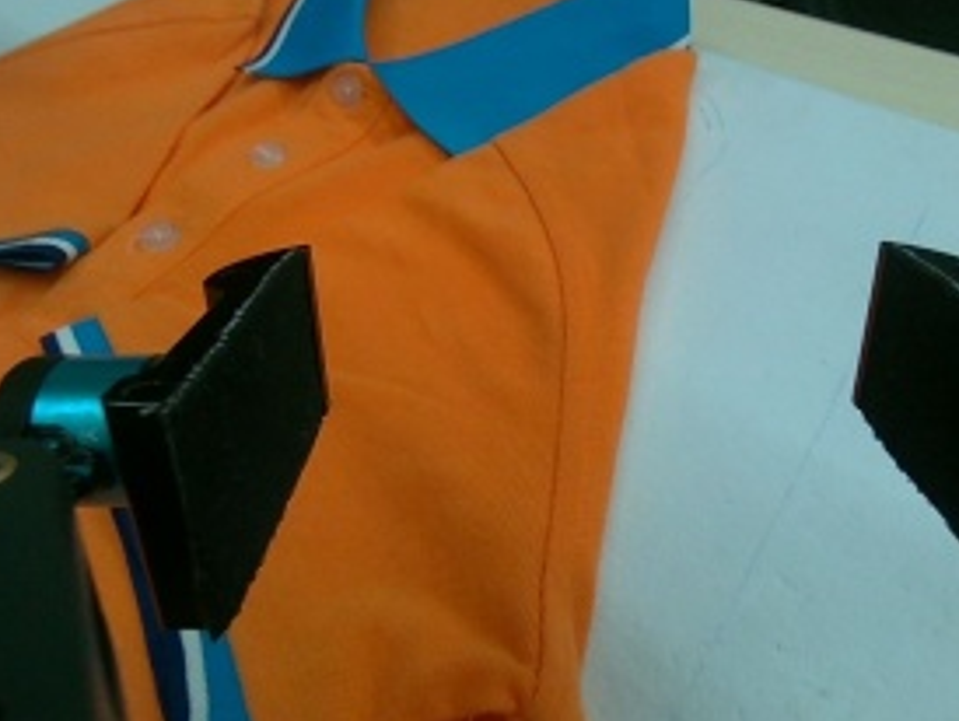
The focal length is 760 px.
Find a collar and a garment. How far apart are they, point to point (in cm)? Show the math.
Collar: pixel (484, 82), depth ≈ 27.9 cm
Garment: pixel (106, 134), depth ≈ 29.5 cm
Difference in the image plane ≈ 14.9 cm
Depth difference = 29.5 - 27.9 = 1.6 cm
Distance = √(difference in the image plane² + depth difference²) = √(14.9² + 1.6²) = 15.0 cm
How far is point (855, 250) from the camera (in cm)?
24.3
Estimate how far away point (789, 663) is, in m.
0.169
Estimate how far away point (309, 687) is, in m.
0.158
